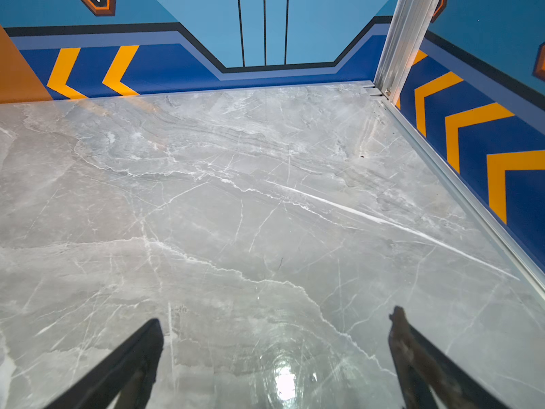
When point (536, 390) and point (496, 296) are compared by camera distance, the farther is point (496, 296).
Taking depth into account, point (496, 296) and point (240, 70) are 17.1 inches apart.
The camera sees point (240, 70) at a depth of 15.8 inches.
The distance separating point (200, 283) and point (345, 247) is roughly 5.0 inches.
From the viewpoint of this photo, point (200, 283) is 7.3 inches away.
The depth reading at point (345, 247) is 8.0 inches.
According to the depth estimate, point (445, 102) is 12.5 inches from the camera.
